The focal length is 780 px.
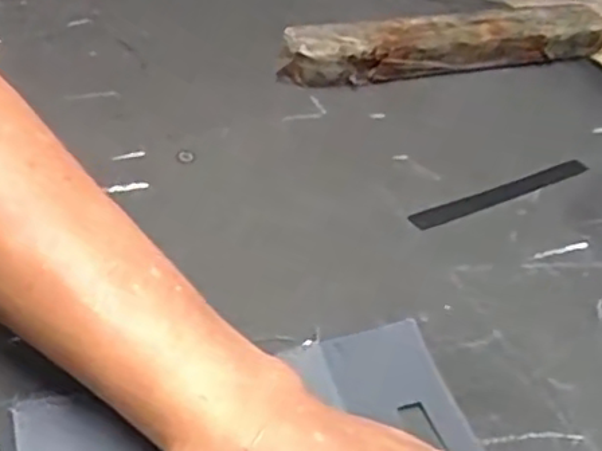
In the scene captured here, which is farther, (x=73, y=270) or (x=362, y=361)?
(x=362, y=361)

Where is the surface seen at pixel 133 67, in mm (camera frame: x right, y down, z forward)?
(-115, -109, 533)

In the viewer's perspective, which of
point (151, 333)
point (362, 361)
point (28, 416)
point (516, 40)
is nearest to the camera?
point (151, 333)

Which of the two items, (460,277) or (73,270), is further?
(460,277)

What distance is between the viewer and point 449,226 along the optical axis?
44.1 centimetres

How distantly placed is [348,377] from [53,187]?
146 mm

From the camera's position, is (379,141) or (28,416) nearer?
(28,416)

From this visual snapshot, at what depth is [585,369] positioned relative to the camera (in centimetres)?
36.1

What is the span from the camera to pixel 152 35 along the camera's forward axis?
23.11 inches

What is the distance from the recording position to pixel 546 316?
0.39m

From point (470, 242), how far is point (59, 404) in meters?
0.24

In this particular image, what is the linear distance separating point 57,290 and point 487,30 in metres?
0.43

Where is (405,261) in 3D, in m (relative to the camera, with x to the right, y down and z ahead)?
(0.056, 0.019, 0.421)

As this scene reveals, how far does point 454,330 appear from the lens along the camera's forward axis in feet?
1.22

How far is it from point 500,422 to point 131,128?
0.925ft

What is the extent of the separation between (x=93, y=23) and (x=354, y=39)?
0.646 ft

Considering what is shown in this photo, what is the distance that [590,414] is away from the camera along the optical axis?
0.34 meters

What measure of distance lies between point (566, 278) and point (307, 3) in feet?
1.24

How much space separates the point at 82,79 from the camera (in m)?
0.51

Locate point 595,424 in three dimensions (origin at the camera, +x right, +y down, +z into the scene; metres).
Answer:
(0.127, 0.086, 0.338)

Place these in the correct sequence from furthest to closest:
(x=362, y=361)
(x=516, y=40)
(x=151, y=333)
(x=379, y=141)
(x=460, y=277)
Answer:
(x=516, y=40)
(x=379, y=141)
(x=460, y=277)
(x=362, y=361)
(x=151, y=333)

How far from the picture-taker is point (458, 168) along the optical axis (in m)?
0.48

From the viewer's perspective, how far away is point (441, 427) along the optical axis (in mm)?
326
